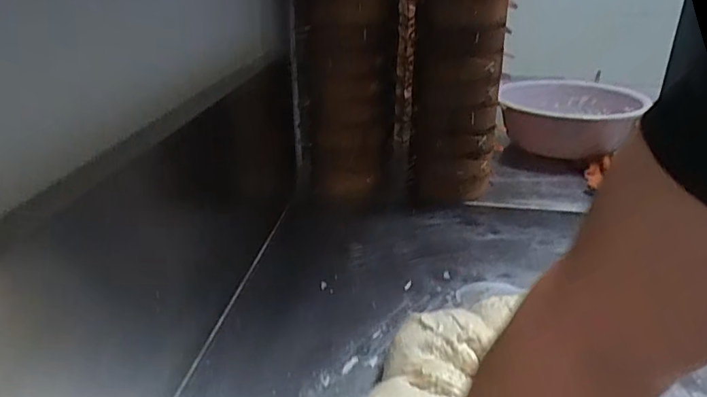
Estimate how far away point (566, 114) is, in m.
1.389
